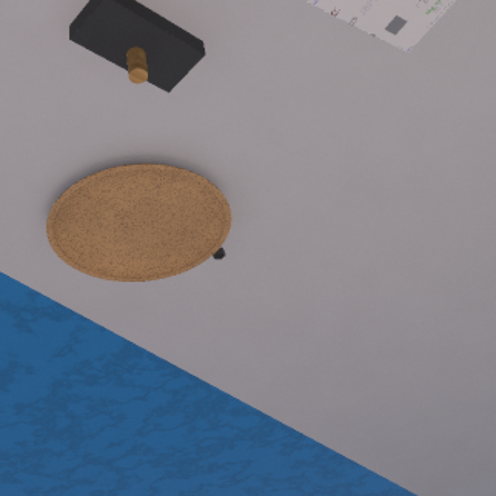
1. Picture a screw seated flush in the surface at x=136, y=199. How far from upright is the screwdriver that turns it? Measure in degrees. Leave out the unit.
0
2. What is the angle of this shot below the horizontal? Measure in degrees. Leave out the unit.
37
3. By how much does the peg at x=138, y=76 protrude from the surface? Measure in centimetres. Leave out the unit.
2
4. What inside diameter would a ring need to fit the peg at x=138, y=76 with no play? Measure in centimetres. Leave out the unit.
1
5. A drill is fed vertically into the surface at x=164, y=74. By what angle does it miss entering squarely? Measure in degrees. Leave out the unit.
0
